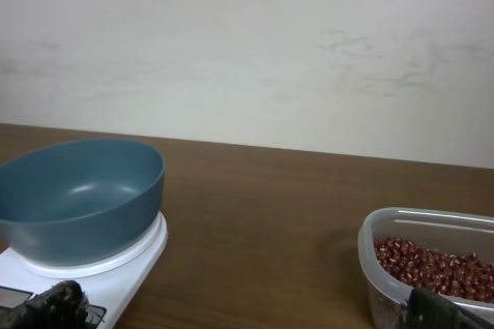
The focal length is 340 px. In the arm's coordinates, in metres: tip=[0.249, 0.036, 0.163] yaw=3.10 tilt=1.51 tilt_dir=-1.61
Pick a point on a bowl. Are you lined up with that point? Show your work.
Bowl: at (67, 201)
Spot straight below the gripper: below the image
Offset right in the image ≈ -0.211 m
Offset up in the image ≈ 0.259 m
Image right, in the arm's axes = (cos(yaw), sin(yaw)) = (cos(3.10), sin(3.10)) = (-0.999, 0.042)
Image up, in the arm's axes = (-sin(yaw), cos(yaw)) = (-0.042, -0.999)
Move = offset right × image right + offset up × image up = -0.211 × (-0.999, 0.042) + 0.259 × (-0.042, -0.999) = (0.200, -0.268) m
New position = tip + move = (0.249, 0.036) + (0.200, -0.268) = (0.449, -0.232) m
Distance to move = √(0.200² + (-0.268)²) = 0.334 m
Lined up (within 0.02 m)? 0.334 ≥ 0.02, so no
